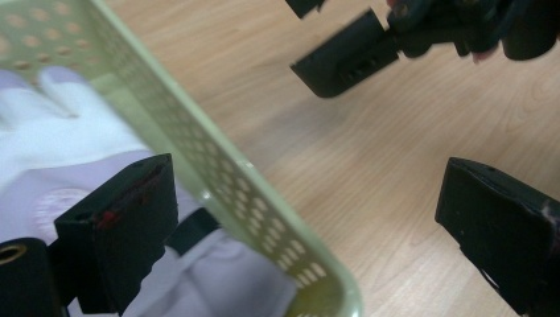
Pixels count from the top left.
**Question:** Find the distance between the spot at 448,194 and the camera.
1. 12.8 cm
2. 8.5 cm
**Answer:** 2

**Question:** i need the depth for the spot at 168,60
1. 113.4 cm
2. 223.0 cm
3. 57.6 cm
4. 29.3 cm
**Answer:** 4

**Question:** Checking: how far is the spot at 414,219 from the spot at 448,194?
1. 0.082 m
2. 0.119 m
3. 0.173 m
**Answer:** 3

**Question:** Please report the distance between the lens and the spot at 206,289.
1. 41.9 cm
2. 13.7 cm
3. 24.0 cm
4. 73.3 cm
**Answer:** 2

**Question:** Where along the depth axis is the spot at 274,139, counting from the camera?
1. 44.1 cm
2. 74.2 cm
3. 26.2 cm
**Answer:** 3

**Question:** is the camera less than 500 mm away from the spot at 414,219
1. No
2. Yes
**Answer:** 2

